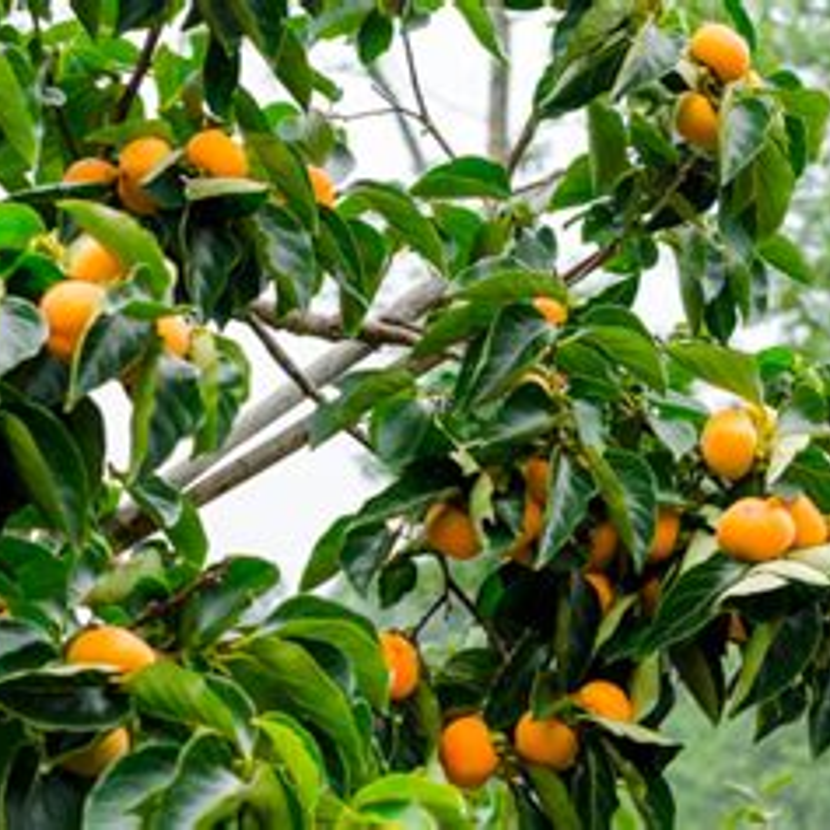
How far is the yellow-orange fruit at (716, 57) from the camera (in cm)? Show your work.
Edge pixels: (687, 52), (751, 52)
Actual span: about 6.0 cm
Span in pixels = 751 - 687 = 64 px
Focal length: about 3520 px
Depth = focal length * actual span / span in pixels = 3520 * 6.0 / 64 = 330.0 cm
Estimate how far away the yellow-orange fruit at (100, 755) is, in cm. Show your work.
Edge pixels: (64, 770), (129, 731)
Actual span: about 5.8 cm
Span in pixels = sqrt((129 - 64)^2 + (770 - 731)^2) = 76 px
Depth = focal length * actual span / span in pixels = 3520 * 5.8 / 76 = 268.6 cm
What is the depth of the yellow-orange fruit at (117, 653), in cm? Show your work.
Edge pixels: (70, 640), (159, 658)
Actual span: about 7.1 cm
Span in pixels = sqrt((159 - 70)^2 + (658 - 640)^2) = 91 px
Depth = focal length * actual span / span in pixels = 3520 * 7.1 / 91 = 274.6 cm
